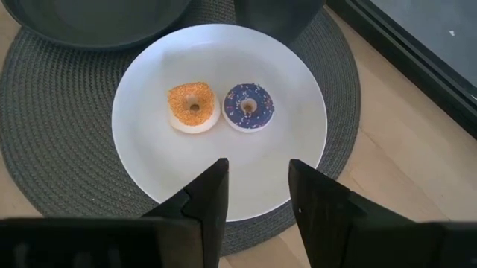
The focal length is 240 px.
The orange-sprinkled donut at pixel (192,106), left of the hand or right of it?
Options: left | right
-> left
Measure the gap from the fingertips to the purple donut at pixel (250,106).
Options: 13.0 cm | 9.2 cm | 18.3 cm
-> 13.0 cm
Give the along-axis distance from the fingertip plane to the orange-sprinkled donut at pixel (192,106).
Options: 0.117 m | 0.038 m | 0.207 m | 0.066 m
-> 0.117 m
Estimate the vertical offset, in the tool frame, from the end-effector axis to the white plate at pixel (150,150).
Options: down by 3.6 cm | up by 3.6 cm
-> down by 3.6 cm
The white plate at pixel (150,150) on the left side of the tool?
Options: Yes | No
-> Yes
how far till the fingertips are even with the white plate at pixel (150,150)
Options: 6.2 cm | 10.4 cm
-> 10.4 cm
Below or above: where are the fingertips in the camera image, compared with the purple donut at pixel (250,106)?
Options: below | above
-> below
